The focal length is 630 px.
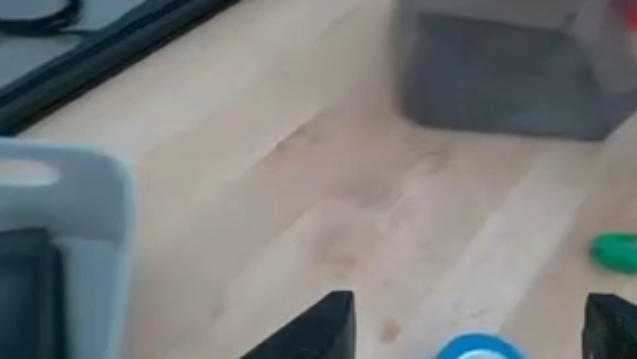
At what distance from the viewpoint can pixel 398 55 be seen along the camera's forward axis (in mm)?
465

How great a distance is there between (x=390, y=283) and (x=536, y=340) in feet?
0.319

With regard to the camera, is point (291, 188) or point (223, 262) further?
point (291, 188)

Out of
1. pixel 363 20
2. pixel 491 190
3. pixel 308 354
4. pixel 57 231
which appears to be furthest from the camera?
pixel 363 20

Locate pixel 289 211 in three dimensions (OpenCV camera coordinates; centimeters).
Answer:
(-1.7, 2.0, 40.2)

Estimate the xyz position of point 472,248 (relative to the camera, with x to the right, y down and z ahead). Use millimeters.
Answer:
(101, 45, 405)

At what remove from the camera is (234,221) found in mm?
394

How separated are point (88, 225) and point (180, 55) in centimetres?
15.3

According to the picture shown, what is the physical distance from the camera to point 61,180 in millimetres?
330

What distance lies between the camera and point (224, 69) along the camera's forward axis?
461 millimetres

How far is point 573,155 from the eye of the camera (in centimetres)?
46.4

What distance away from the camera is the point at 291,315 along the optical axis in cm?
36.4

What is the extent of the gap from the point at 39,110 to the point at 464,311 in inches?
11.30

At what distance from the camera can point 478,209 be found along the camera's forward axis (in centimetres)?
42.3

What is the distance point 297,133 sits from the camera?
0.438 meters

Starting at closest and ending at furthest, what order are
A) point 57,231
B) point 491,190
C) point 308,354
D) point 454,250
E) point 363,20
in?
point 308,354 → point 57,231 → point 454,250 → point 491,190 → point 363,20

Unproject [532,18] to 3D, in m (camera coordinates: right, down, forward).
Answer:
(0.188, -0.141, 0.538)

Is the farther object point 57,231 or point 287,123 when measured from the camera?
point 287,123

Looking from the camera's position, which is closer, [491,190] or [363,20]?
[491,190]

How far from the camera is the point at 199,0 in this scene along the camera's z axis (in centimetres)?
47.4

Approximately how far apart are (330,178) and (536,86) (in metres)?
0.155

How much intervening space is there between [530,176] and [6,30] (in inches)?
56.90

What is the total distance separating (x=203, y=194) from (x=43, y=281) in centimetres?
11.0
